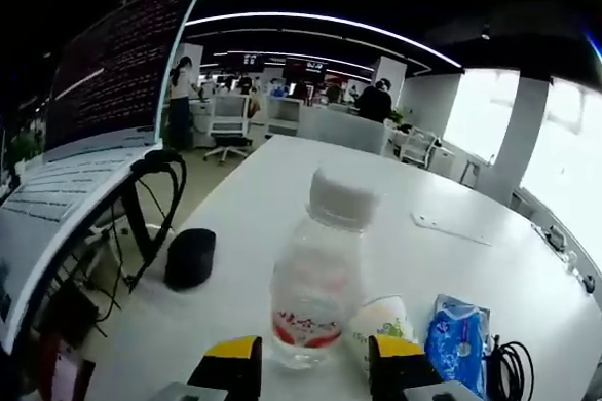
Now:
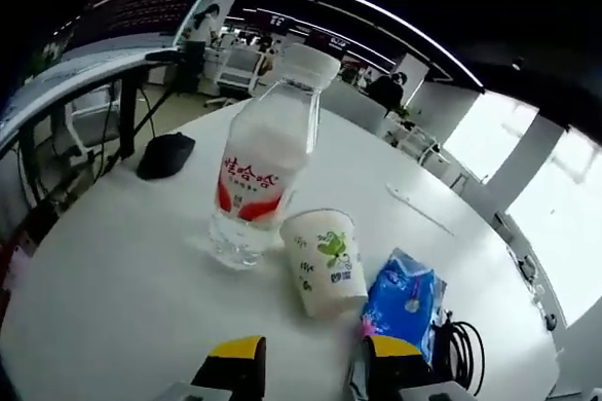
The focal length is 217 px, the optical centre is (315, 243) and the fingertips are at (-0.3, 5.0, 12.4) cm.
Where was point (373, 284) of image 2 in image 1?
[426, 341]
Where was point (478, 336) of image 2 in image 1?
[525, 349]
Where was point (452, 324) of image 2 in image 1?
[501, 347]
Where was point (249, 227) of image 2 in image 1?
[314, 350]
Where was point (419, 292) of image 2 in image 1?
[469, 334]
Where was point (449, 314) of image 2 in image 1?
[496, 338]
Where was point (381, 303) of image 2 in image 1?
[437, 358]
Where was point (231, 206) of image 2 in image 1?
[294, 341]
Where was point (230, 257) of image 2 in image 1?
[294, 363]
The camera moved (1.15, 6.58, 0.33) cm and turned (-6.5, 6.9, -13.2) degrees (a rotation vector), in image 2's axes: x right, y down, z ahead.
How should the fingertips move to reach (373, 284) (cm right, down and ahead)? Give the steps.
Same point in image 1: (426, 341)
Lens distortion: too large to triangulate
Depth by eye: about 22.5 cm
Right of the camera: about 6.2 cm
Down from the camera: about 4.4 cm
From the fingertips = (right, down, depth) - fingertips = (6.2, 4.4, 22.5) - (-0.3, 5.0, 12.4) = (6.5, -0.6, 10.1) cm
Between the fingers? no
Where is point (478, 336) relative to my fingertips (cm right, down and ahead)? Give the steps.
Same point in image 1: (525, 349)
Lens distortion: too large to triangulate
Depth by eye: about 22.2 cm
Right of the camera: about 23.0 cm
Down from the camera: about 13.3 cm
From the fingertips = (right, down, depth) - fingertips = (23.0, 13.3, 22.2) - (-0.3, 5.0, 12.4) = (23.3, 8.3, 9.8) cm
Between the fingers? no
